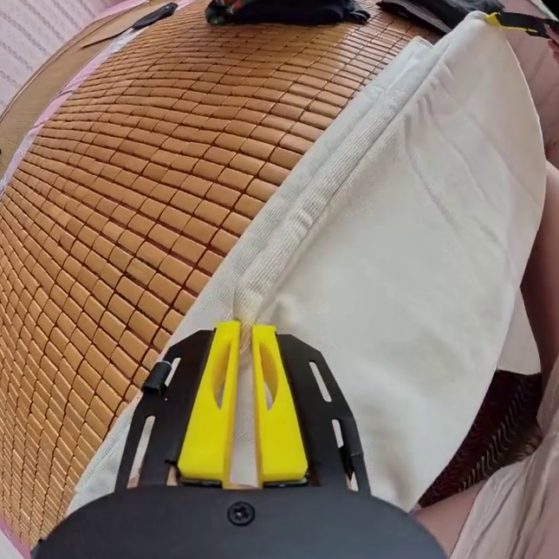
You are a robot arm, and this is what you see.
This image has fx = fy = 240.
Depth of the white pants near (395, 244) from the viewer?
1) 3.9 centimetres
2) 19.7 centimetres
3) 11.5 centimetres
4) 6.7 centimetres
Answer: 2) 19.7 centimetres
What's the camera depth reading for point (385, 374)?
1) 29.8 centimetres
2) 6.2 centimetres
3) 10.4 centimetres
4) 17.6 centimetres
Answer: 4) 17.6 centimetres
Can you see whether point (310, 469) or the bamboo mat near (118, 184) is farther from the camera?
1) point (310, 469)
2) the bamboo mat near (118, 184)
Answer: 2) the bamboo mat near (118, 184)
What's the depth to point (275, 253)?
1) 3.4 centimetres
2) 10.6 centimetres
3) 18.7 centimetres
4) 6.0 centimetres
Answer: 3) 18.7 centimetres
Depth estimate for point (232, 205), please.
1) 11.6 centimetres
2) 5.5 centimetres
3) 24.7 centimetres
Answer: 3) 24.7 centimetres
Compute the depth of point (133, 361) in camera coordinates.
1) 21.3 centimetres
2) 4.5 centimetres
3) 12.7 centimetres
4) 7.5 centimetres
Answer: 1) 21.3 centimetres
